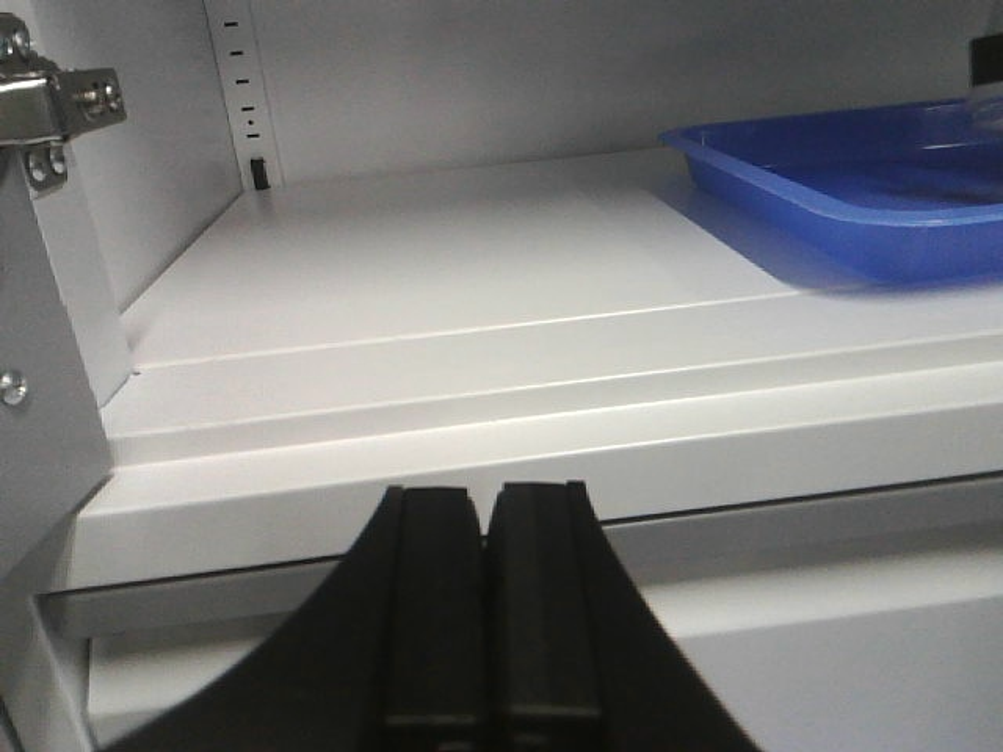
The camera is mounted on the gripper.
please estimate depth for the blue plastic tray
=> About 42.7 cm.
